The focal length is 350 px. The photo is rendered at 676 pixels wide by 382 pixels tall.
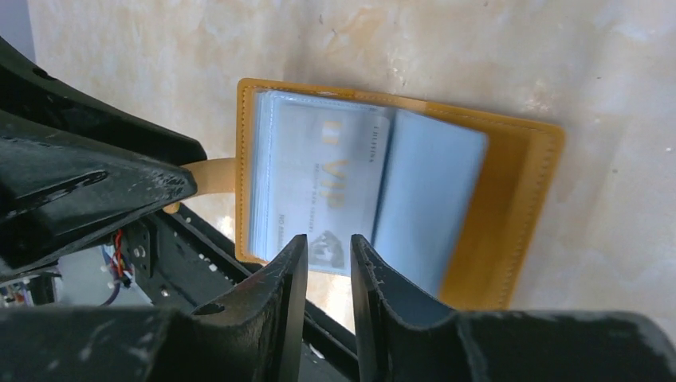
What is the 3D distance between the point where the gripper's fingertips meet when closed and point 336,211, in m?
0.028

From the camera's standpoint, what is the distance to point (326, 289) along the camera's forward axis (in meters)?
0.231

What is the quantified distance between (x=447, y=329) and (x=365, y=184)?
0.431 feet

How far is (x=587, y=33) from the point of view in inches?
4.80

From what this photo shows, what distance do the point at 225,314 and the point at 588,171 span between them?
0.137 m

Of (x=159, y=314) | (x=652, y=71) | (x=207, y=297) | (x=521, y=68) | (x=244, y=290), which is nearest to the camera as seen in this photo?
(x=159, y=314)

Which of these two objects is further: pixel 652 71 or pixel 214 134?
pixel 214 134

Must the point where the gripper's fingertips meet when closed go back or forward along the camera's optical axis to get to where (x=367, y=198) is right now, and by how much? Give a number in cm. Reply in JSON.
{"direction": "forward", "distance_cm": 2.1}

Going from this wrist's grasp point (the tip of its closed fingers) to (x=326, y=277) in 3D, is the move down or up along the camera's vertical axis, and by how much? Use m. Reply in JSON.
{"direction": "down", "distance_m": 0.035}

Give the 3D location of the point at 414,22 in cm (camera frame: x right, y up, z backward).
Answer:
(3.5, 7.9, -15.8)

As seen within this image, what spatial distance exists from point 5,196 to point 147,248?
0.251 meters

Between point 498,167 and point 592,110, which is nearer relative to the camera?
point 592,110

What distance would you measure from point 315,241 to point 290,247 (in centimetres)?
6.0

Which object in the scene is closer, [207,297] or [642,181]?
[642,181]

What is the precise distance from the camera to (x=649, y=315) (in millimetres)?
128

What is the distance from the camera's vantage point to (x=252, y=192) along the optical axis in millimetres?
182

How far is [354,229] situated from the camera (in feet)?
0.577

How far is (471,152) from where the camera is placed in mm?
132

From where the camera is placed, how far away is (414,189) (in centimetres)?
15.5

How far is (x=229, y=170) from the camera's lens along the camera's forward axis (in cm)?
18.5

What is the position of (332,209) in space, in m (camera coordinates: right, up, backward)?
(-0.003, -0.008, -0.175)

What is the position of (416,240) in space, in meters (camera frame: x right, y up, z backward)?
(0.036, -0.022, -0.157)

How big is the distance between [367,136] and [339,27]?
6.5 centimetres

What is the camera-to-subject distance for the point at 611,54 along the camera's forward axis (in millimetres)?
119

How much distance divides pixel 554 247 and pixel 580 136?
46 millimetres

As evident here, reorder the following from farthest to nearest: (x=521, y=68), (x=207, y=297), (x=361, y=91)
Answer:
(x=207, y=297) → (x=361, y=91) → (x=521, y=68)

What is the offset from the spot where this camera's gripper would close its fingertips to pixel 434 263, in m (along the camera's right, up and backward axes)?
(0.046, -0.010, -0.001)
